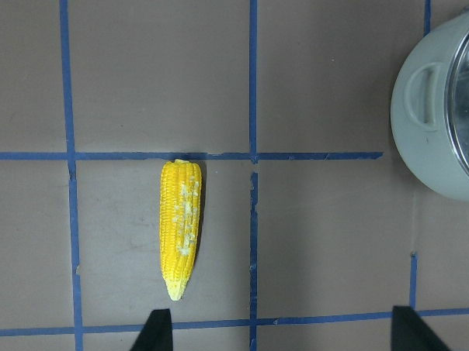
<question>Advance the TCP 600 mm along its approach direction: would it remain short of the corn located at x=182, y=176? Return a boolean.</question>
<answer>False</answer>
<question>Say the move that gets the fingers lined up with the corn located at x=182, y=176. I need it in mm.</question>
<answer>98 mm left, 41 mm up.</answer>
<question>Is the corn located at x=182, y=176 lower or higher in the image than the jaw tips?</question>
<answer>Higher.</answer>
